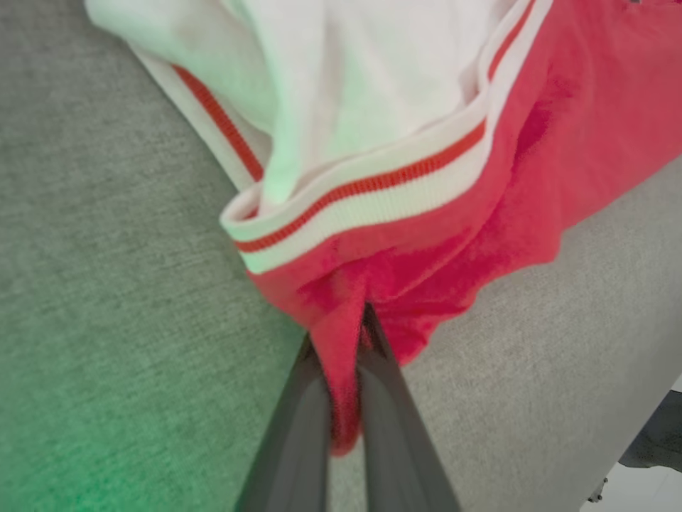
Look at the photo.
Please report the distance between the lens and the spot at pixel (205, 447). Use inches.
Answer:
4.0 inches
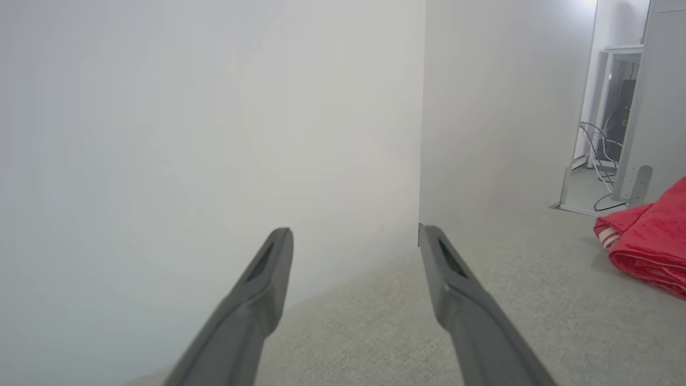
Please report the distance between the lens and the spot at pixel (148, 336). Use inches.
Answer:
14.6 inches
